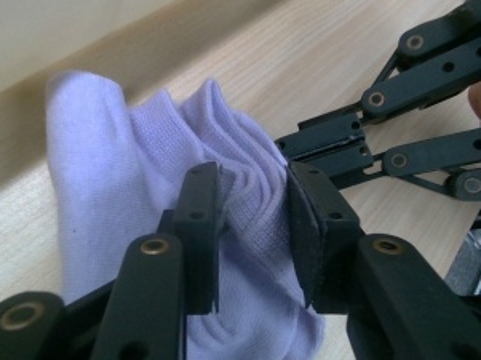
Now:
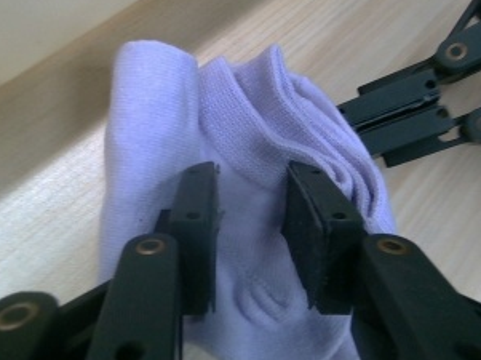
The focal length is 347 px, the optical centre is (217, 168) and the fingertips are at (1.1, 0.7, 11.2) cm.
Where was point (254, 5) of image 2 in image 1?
[209, 48]
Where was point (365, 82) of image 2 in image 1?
[304, 119]
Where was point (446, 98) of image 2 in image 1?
[368, 138]
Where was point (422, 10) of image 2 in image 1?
[361, 57]
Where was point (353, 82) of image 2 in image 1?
[296, 119]
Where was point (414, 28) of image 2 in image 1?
[354, 72]
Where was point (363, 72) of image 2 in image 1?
[307, 111]
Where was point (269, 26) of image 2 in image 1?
[221, 67]
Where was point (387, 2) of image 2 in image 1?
[330, 49]
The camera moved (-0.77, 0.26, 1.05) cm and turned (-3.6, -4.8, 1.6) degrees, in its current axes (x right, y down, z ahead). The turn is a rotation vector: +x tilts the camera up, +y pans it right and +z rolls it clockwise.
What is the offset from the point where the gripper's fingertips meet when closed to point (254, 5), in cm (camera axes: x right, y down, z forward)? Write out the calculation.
Match in image 1: (209, 48)
Lens distortion: small
With the camera's turn undone = (209, 48) rotated by (3.6, 4.8, -1.6) degrees = (235, 23)
Parallax in x = 235 − 254 = -19 px
Pixels from centre = 235 − 217 = 18 px
Depth = (focal length × move right − pixels from centre × move ahead) ÷ parallax = (347 × (-0.77) − 18 × 1.05) ÷ (-19) = (-267.19 − 18.9) ÷ (-19) = -286.09 ÷ (-19) = 15.1 cm
Right of the camera = (x − centre x) × depth ÷ focal length = (254 − 217) × 15.1 ÷ 347 = 1.6 cm
Down from the camera = (y − centre y) × depth ÷ focal length = (5 − 168) × 15.1 ÷ 347 = -7.1 cm
Offset = (right, down, depth) − fingertips = (1.6, -7.1, 15.1) − (1.1, 0.7, 11.2) = (0.5, -7.8, 3.9) cm
If I closed now, would that point be between the fingertips? no
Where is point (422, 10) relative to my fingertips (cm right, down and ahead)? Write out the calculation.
Match in image 1: (361, 57)
Lens distortion: small
With the camera's turn undone = (361, 57) rotated by (3.6, 4.8, -1.6) degrees = (397, 23)
Parallax in x = 397 − 422 = -25 px
Pixels from centre = 397 − 217 = 180 px
Depth = (focal length × move right − pixels from centre × move ahead) ÷ parallax = (347 × (-0.77) − 180 × 1.05) ÷ (-25) = (-267.19 − 189) ÷ (-25) = -456.19 ÷ (-25) = 18.2 cm
Right of the camera ≈ 10.9 cm
Down from the camera ≈ -8.4 cm
Offset = (right, down, depth) − fingertips = (10.9, -8.4, 18.2) − (1.1, 0.7, 11.2) = (9.8, -9.1, 7.0) cm
If I closed now, would that point be between the fingertips? no
